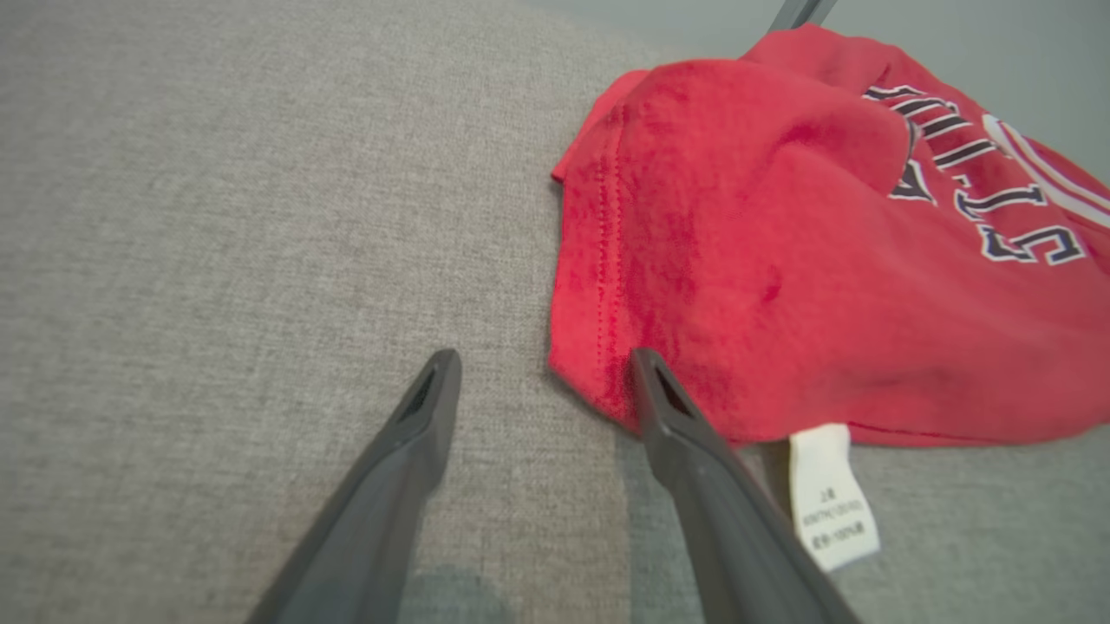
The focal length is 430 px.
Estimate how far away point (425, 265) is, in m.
0.117
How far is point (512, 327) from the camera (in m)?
0.113
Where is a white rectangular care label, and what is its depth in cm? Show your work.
Location: (834, 521)
Endpoints: (807, 430), (846, 563)
Span in the image = √((846 − 807)² + (563 − 430)²) = 139 px
Real span ≈ 3.3 cm
Depth = focal length × real span / span in the image = 430 × 3.3 / 139 = 10.2 cm
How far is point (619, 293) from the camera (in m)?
0.117
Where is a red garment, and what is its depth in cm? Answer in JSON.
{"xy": [830, 239], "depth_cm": 10.8}
